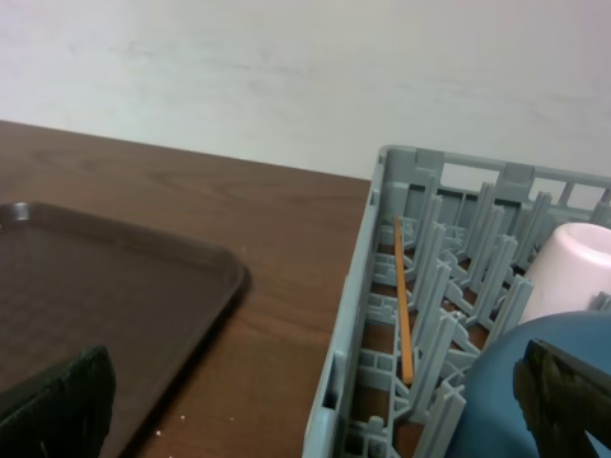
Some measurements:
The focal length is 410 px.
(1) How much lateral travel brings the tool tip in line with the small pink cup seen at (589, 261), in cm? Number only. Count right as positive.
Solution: +18.6
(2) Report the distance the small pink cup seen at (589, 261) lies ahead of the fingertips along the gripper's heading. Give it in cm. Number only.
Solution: 16.7
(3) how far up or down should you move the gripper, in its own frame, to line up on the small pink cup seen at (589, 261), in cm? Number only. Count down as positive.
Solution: +6.2
